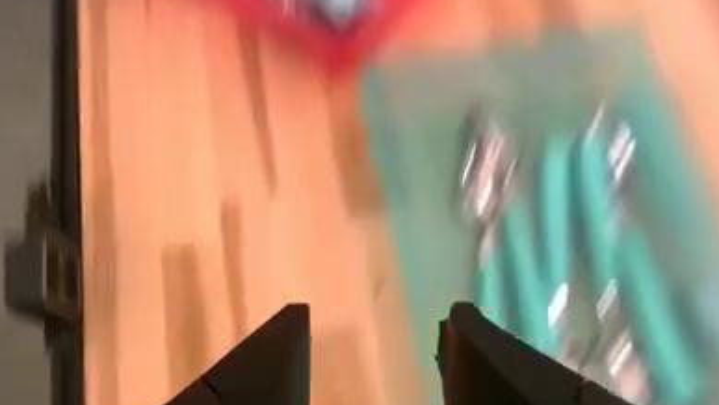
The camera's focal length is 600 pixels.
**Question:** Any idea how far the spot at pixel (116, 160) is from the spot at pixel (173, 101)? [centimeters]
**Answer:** 6.3 centimetres

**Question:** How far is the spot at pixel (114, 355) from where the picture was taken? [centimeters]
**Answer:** 37.7 centimetres

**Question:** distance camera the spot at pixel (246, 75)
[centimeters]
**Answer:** 46.3 centimetres

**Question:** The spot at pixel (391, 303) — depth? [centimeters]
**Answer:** 39.5 centimetres

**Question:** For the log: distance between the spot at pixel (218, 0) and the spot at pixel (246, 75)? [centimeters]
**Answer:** 7.2 centimetres

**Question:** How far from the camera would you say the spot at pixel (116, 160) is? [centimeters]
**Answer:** 43.2 centimetres

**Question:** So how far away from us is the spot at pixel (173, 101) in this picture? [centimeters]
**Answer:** 45.3 centimetres

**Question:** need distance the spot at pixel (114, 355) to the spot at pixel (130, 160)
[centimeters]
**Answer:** 14.2 centimetres

